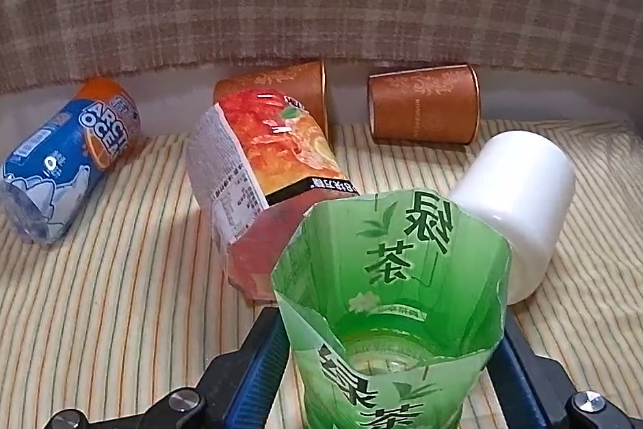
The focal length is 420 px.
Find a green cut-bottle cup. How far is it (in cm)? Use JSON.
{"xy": [388, 287], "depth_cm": 13.9}
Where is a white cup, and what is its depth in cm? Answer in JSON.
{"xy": [518, 185], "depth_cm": 21.9}
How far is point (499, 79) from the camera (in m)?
0.377
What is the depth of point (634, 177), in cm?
36.5
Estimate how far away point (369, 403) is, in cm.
9.2
